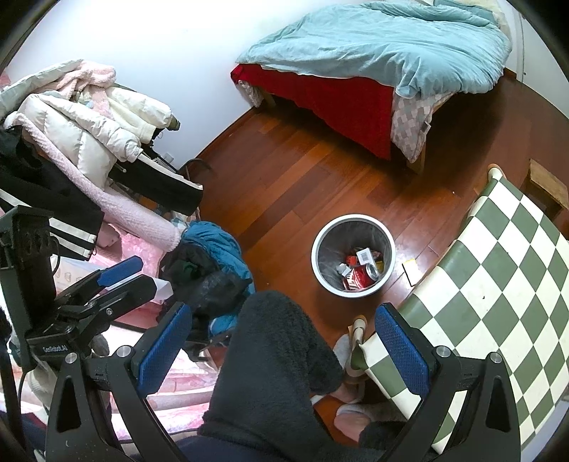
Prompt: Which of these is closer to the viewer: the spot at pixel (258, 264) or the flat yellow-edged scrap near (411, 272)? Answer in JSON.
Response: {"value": "flat yellow-edged scrap near (411, 272)"}

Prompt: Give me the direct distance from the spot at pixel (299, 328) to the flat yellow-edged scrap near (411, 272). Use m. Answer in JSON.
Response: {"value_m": 0.549}

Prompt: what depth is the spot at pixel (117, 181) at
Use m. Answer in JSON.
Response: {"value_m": 0.713}

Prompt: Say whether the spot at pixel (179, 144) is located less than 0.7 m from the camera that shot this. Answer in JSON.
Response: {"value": false}

